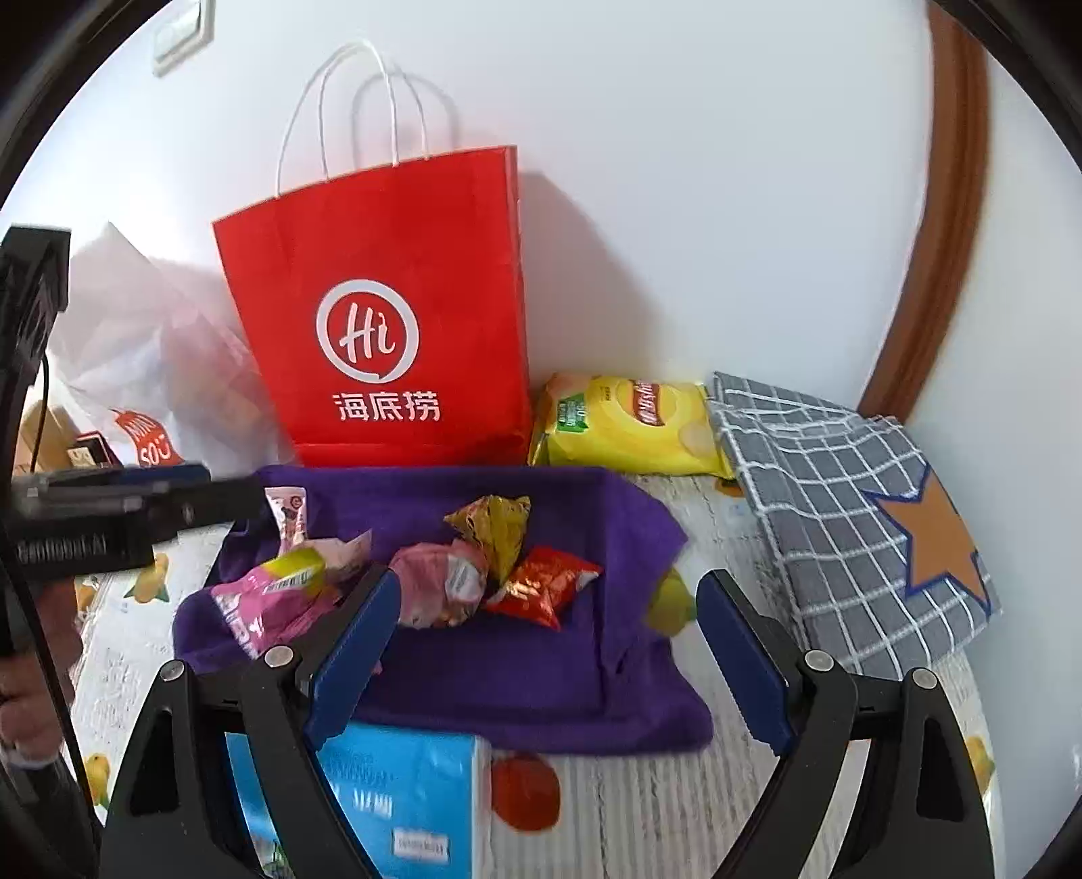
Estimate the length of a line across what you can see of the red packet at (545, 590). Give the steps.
Real span: about 4.3 cm
Edges: (515, 567), (565, 606)
Span in the image = sqrt((565 - 515)^2 + (606 - 567)^2) = 63 px
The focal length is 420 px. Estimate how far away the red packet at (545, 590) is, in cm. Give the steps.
Distance from the camera = focal length * real span / span in the image = 420 * 4.3 / 63 = 28.7 cm
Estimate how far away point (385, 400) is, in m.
0.31
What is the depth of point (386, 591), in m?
0.10
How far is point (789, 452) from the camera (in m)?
0.36
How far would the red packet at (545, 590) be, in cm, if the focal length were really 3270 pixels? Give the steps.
Distance from the camera = focal length * real span / span in the image = 3270 * 4.3 / 63 = 223.2 cm
